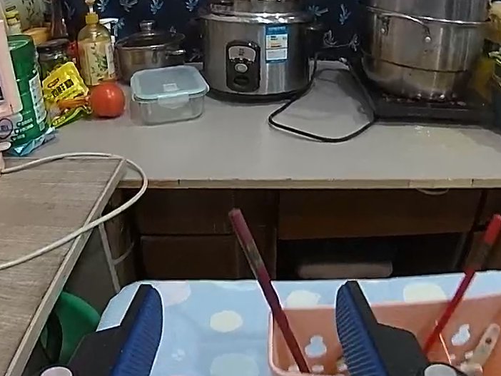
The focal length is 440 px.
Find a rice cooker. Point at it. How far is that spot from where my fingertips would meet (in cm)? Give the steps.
Where the fingertips would meet: pixel (246, 290), depth ≈ 13.1 cm
Rice cooker: pixel (259, 31), depth ≈ 84.6 cm
Ahead = object depth − fingertip depth = 84.6 − 13.1 = 71.5 cm
Right of the fingertips ≈ 2.5 cm
Down from the fingertips ≈ -32.6 cm
Total distance = √(ahead² + right² + down²) = √(71.5² + 2.5² + (-32.6)²) = 78.6 cm
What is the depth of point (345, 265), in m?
1.174
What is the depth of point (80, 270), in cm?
73.7
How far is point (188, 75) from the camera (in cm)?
90.8
